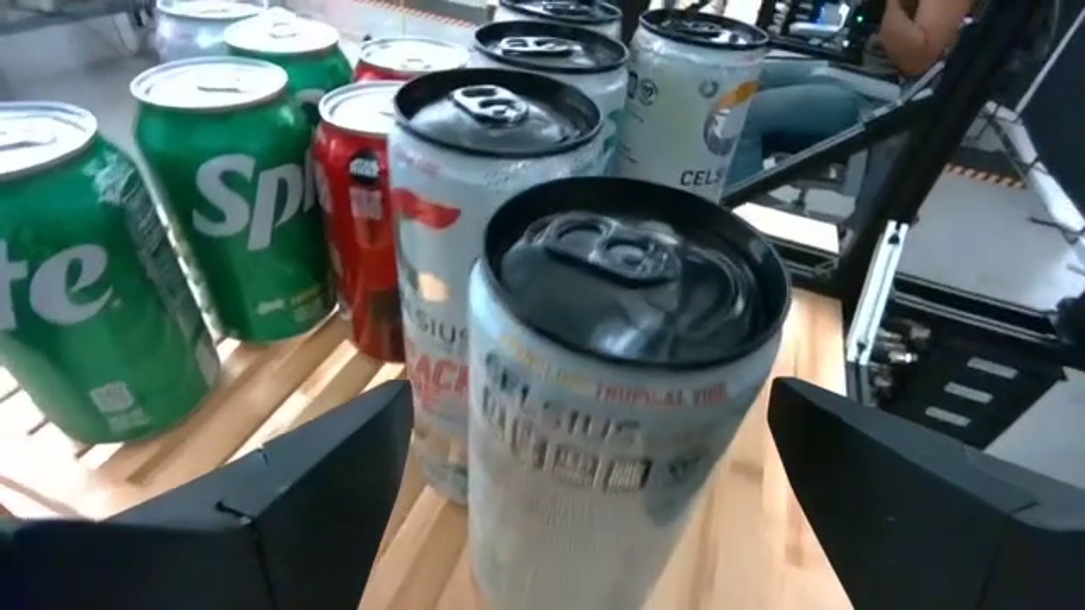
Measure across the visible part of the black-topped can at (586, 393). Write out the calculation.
Real span ~ 5.1 cm
Edge pixels: (472, 392), (755, 395)
Apparent span = sqrt((755 - 472)**2 + (395 - 392)**2) = 283 px
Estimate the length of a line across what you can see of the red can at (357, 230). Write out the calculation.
Real span ~ 11.9 cm
Edge pixels: (355, 84), (359, 348)
Apparent span = sqrt((359 - 355)**2 + (348 - 84)**2) = 264 px
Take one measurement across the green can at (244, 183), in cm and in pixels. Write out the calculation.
Real span ~ 12.6 cm
Edge pixels: (190, 60), (310, 330)
Apparent span = sqrt((310 - 190)**2 + (330 - 60)**2) = 295 px
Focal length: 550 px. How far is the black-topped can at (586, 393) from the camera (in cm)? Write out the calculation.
Distance = focal length * real span / apparent span = 550 * 5.1 / 283 = 9.9 cm
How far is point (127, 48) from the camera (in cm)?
329.9
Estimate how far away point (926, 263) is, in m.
2.154
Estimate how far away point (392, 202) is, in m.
0.144
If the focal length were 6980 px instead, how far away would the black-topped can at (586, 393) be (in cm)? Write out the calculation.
Distance = focal length * real span / apparent span = 6980 * 5.1 / 283 = 125.8 cm
